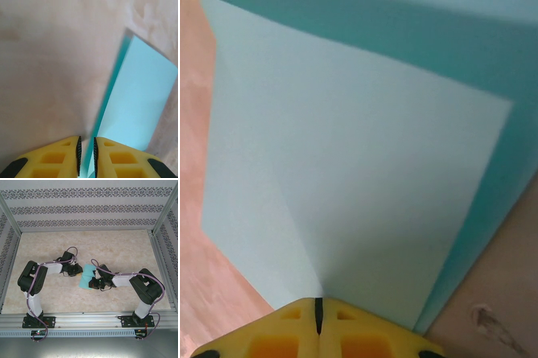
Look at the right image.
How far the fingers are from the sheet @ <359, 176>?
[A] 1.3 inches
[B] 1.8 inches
[B] 1.8 inches
